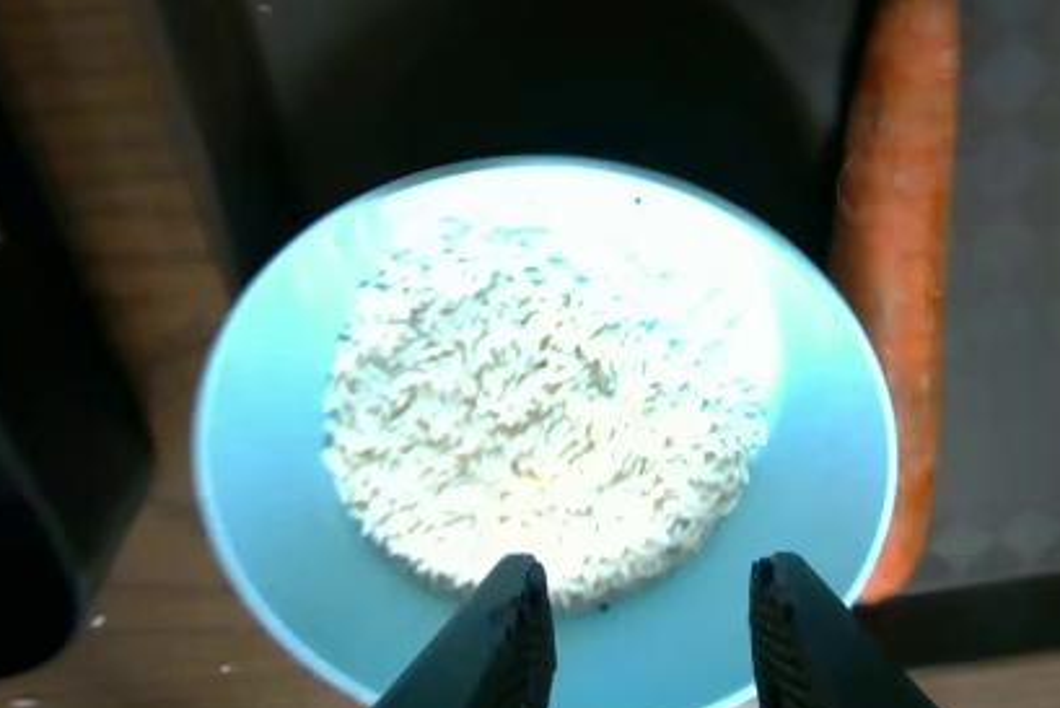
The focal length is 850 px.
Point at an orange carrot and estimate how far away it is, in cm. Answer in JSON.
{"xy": [900, 118], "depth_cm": 15.3}
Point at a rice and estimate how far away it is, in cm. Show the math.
Position in the image: (545, 403)
Endpoints: (335, 366), (748, 478)
Size in the image = √((748 − 335)² + (478 − 366)²) = 428 px
Physical size ≈ 9.2 cm
Depth = focal length × physical size / size in the image = 850 × 9.2 / 428 = 18.3 cm
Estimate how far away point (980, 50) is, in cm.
16.5
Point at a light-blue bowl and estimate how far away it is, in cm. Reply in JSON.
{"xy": [654, 657], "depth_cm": 17.8}
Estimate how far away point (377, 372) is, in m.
0.17
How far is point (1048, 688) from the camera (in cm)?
23.6
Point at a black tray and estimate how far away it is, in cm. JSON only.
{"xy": [418, 16], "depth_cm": 15.9}
